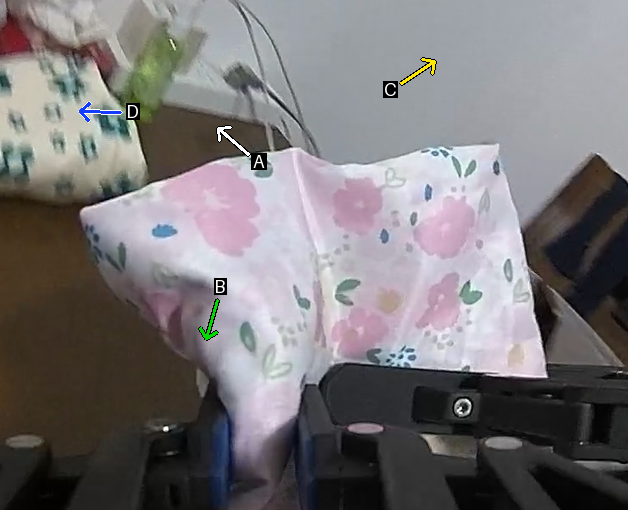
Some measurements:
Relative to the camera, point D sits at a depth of 0.402 meters.
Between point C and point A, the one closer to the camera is point A.
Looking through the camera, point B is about 0.132 meters away.
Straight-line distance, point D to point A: 0.242 meters.
